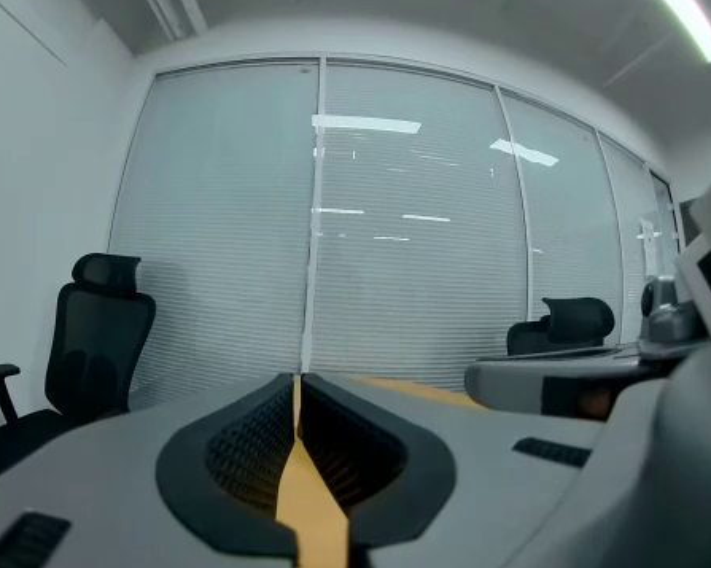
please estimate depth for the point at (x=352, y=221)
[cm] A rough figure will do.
103
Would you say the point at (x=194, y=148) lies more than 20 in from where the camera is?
yes
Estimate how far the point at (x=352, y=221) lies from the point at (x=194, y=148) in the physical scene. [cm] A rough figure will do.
89
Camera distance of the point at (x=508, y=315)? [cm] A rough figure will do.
116
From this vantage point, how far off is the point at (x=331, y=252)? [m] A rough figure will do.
1.01
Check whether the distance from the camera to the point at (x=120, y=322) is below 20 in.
no
